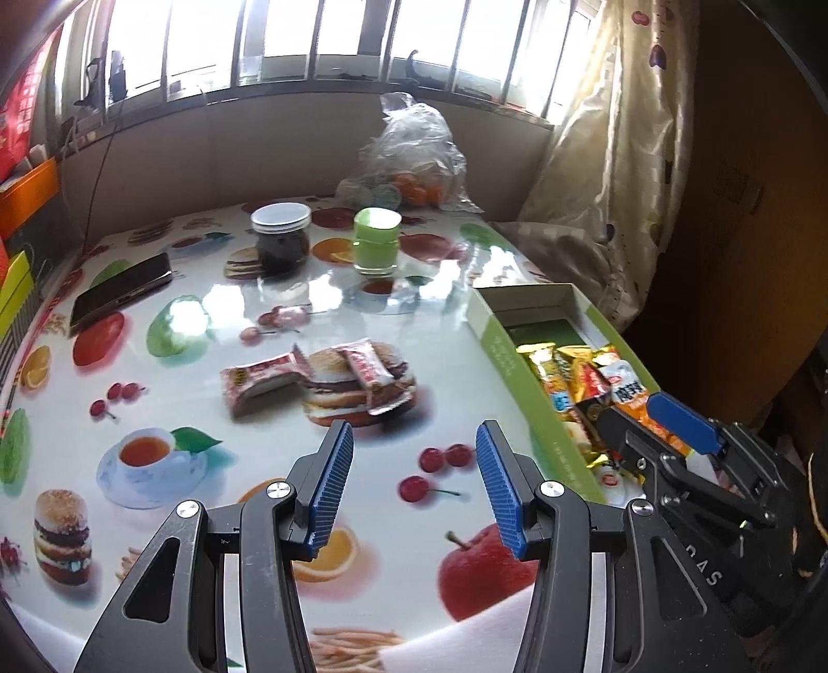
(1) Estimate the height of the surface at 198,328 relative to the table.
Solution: 0.0 centimetres
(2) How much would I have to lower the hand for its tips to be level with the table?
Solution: 8.8 centimetres
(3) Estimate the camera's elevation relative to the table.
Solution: 20.5 centimetres
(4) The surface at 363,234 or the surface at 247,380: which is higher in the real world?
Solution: the surface at 363,234
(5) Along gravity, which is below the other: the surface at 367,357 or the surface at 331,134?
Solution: the surface at 367,357
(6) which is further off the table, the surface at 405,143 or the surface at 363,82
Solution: the surface at 363,82
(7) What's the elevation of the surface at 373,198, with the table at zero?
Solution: 1.8 centimetres
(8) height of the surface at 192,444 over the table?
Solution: 0.0 centimetres
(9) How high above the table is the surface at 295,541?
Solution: 12.6 centimetres
